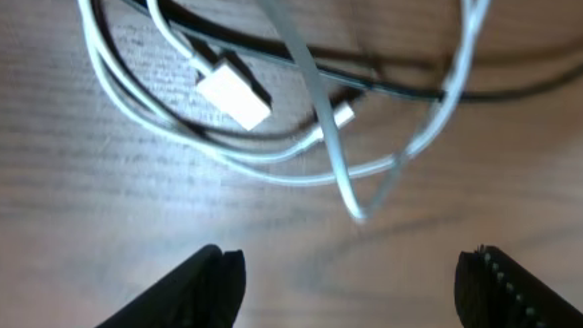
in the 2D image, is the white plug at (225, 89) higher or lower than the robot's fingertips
higher
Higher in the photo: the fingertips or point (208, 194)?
point (208, 194)
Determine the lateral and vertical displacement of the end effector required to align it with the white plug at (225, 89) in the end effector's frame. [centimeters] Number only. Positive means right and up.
[-4.3, 1.5]
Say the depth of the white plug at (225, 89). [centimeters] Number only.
14.9
